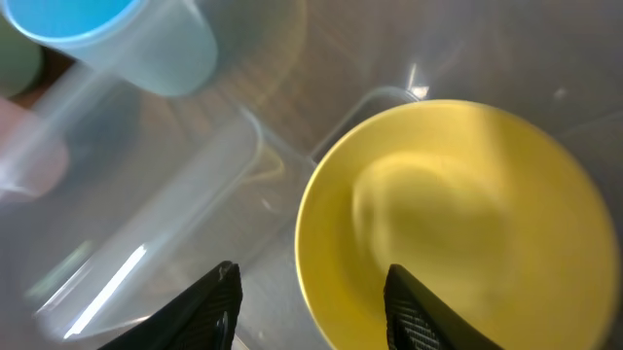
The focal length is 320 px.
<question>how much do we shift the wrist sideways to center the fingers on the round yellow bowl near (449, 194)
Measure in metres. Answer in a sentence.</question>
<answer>Lining my fingers up with the round yellow bowl near (449, 194) takes a sideways move of 0.072 metres to the right.</answer>
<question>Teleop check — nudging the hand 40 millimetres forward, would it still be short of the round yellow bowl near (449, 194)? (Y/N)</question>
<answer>Y</answer>
